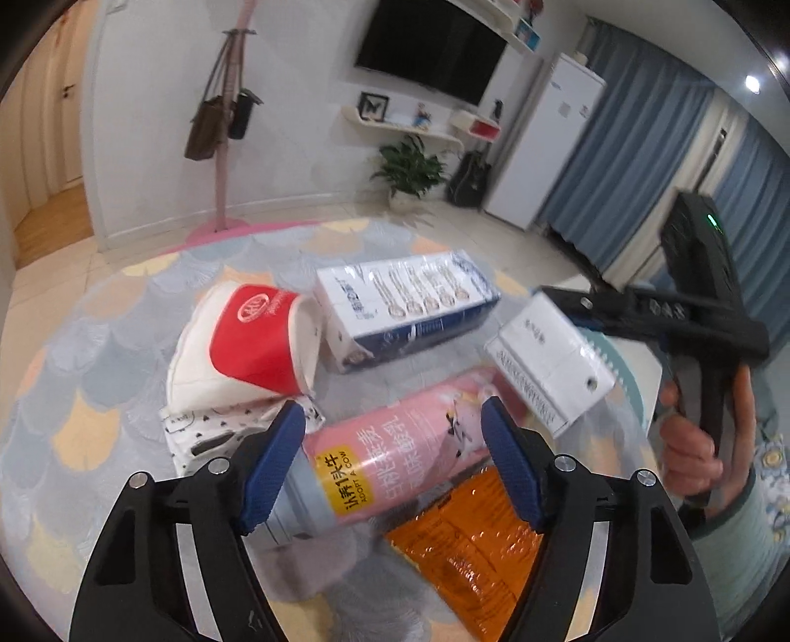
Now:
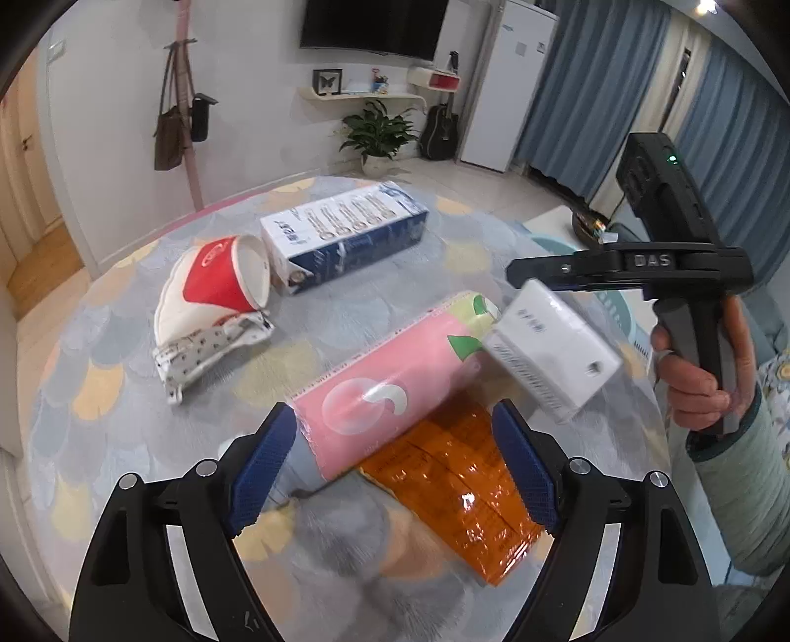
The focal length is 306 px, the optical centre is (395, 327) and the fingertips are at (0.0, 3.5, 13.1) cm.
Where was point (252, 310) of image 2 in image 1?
[298, 395]
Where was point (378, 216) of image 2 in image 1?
[451, 295]
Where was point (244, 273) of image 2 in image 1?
[298, 349]
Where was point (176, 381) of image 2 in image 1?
[189, 462]
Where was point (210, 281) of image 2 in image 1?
[249, 349]
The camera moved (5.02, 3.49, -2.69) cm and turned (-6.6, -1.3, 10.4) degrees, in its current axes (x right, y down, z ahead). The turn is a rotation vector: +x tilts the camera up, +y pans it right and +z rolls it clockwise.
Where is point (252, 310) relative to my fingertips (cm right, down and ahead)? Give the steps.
Same point in image 1: (298, 395)
Lens distortion: too large to triangulate
Estimated depth ~ 17.0 cm
Right of the camera ~ -8.7 cm
Down from the camera ~ -1.0 cm
From the fingertips = (right, down, depth) - fingertips = (-8.7, -1.0, 17.0) - (0.0, 3.5, 13.1) = (-8.7, -4.5, 3.9) cm
Between the fingers? no
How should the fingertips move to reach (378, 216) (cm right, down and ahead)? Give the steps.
Same point in image 1: (451, 295)
Lens distortion: small
With the camera's turn undone = (451, 295) rotated by (6.6, 1.3, -10.4) degrees = (449, 248)
Disparity in x = 449 - 378 = 71 px
Pixels from centre = 449 - 395 = 54 px
Depth = (focal length * move right - pixels from centre * move ahead) / disparity = (306 * 5.02 - 54 * (-2.69)) / 71 = (1536.12 - (-145.26)) / 71 = 1681.38 / 71 = 23.7 cm
Right of the camera ~ -1.4 cm
Down from the camera ~ -9.1 cm
From the fingertips = (right, down, depth) - fingertips = (-1.4, -9.1, 23.7) - (0.0, 3.5, 13.1) = (-1.4, -12.6, 10.6) cm
Between the fingers? no
